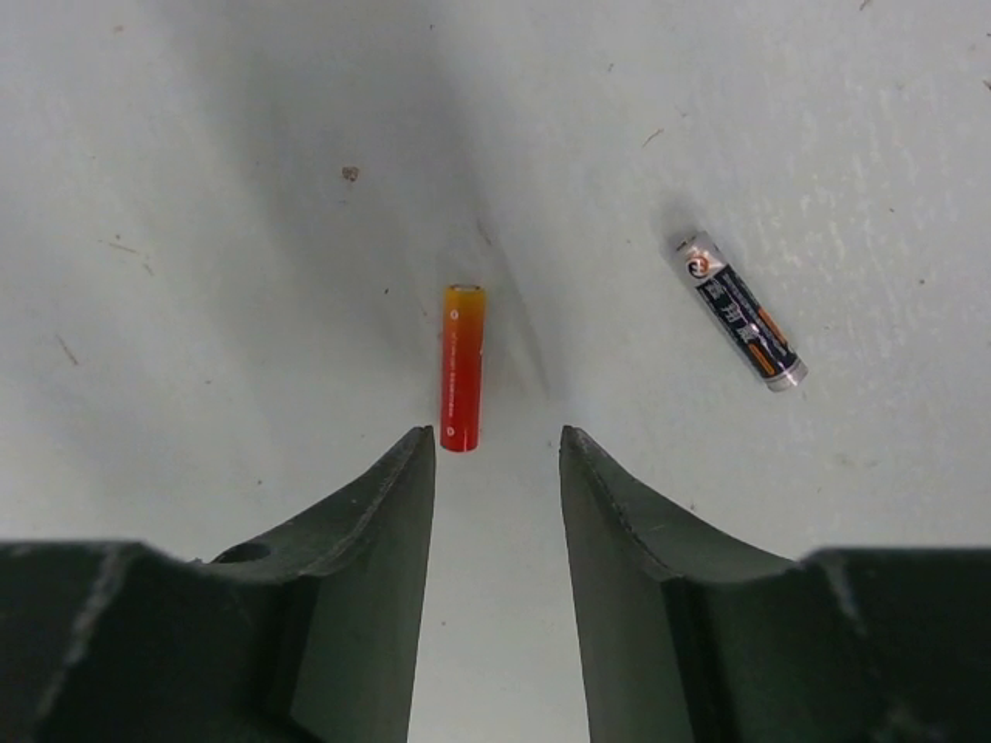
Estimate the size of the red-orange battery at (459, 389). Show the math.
Physical span: about 4.4 cm
Edge pixels: (457, 451), (465, 286)
Apparent span = sqrt((465 - 457)^2 + (451 - 286)^2) = 165 px
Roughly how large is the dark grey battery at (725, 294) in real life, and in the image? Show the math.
Physical span: about 4.3 cm
Edge pixels: (686, 242), (795, 386)
Apparent span = sqrt((795 - 686)^2 + (386 - 242)^2) = 181 px
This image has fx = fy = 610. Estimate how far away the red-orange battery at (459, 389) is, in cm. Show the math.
Distance = focal length * physical span / apparent span = 610 * 4.4 / 165 = 16.3 cm
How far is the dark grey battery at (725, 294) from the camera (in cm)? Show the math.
Distance = focal length * physical span / apparent span = 610 * 4.3 / 181 = 14.5 cm
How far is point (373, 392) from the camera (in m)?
0.167
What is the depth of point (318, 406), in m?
0.171
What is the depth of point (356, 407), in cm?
16.9
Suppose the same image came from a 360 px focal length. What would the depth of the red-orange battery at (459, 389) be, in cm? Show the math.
Distance = focal length * physical span / apparent span = 360 * 4.4 / 165 = 9.6 cm
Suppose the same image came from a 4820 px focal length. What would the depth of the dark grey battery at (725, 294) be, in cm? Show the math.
Distance = focal length * physical span / apparent span = 4820 * 4.3 / 181 = 114.5 cm
